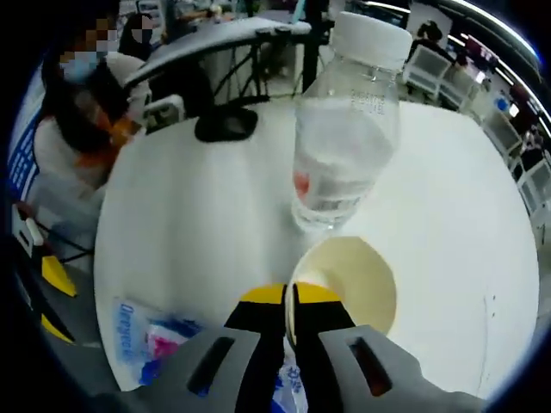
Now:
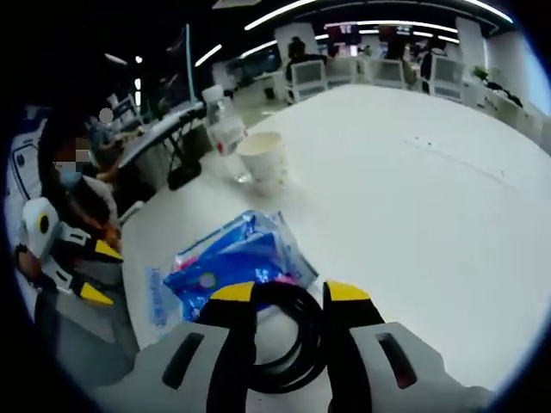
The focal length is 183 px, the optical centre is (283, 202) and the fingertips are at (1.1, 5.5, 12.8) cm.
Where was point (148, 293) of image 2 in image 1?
[116, 335]
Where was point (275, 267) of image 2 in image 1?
out of view
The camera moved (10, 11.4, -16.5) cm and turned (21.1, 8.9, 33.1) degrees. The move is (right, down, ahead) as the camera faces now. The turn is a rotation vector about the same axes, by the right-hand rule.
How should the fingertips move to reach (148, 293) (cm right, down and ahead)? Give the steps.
Same point in image 1: (116, 335)
Lens distortion: too large to triangulate
Estimated depth ≈ 16.1 cm
Right of the camera ≈ -17.1 cm
Down from the camera ≈ 11.6 cm
From the fingertips = (right, down, depth) - fingertips = (-17.1, 11.6, 16.1) - (1.1, 5.5, 12.8) = (-18.2, 6.1, 3.3) cm
Would the fingertips close on that exact spot? no
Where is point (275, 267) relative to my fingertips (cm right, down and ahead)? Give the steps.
Same point in image 1: out of view, so can't triangulate
Estimated depth ≈ 16.8 cm
Right of the camera ≈ -0.8 cm
Down from the camera ≈ 6.2 cm
From the fingertips = (right, down, depth) - fingertips = (-0.8, 6.2, 16.8) - (1.1, 5.5, 12.8) = (-1.9, 0.7, 4.0) cm
Would the fingertips close on that exact spot? no
